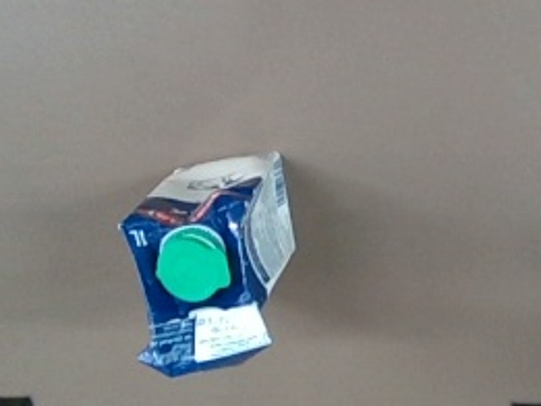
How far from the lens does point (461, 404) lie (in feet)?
1.882

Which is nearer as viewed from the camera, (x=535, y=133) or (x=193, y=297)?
(x=193, y=297)

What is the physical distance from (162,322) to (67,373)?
0.253m

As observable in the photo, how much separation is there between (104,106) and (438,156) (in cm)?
23.2

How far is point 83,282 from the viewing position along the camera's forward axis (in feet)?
1.909

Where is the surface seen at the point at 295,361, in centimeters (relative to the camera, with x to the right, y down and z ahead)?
(1.9, 11.1, 57.9)

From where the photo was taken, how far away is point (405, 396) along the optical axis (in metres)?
0.576

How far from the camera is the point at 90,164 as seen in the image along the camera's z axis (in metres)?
0.566

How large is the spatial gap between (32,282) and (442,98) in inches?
12.38

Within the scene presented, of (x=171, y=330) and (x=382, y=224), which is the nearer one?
(x=171, y=330)

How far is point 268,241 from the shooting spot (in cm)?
46.6

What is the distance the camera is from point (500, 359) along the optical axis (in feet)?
1.854

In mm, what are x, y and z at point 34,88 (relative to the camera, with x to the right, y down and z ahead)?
(-161, -80, 560)

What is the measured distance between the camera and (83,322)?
587 mm

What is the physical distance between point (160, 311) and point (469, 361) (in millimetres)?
281

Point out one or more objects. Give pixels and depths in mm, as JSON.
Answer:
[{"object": "milk", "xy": [204, 266], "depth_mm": 358}]

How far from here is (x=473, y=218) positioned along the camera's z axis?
1.801ft
